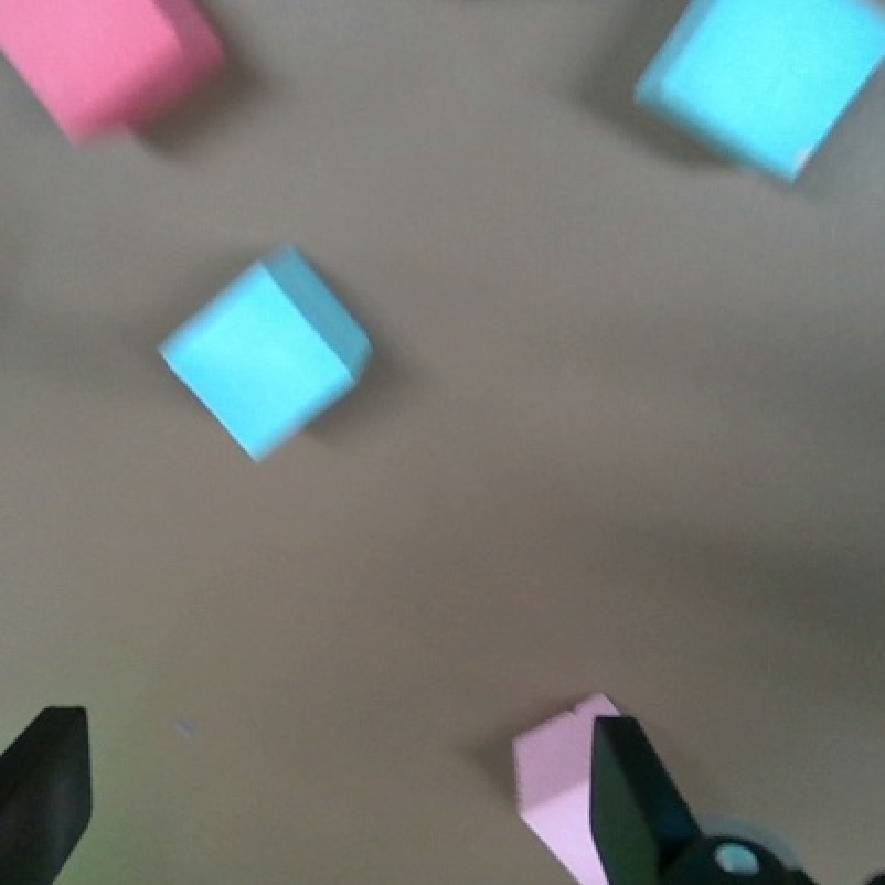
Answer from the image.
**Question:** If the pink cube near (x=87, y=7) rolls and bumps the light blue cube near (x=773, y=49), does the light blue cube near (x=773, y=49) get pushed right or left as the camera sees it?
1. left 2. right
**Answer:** 2

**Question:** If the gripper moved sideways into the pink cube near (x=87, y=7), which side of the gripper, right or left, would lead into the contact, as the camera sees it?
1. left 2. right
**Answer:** 1

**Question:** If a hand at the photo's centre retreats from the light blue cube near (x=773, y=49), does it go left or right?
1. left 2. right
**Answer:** 1

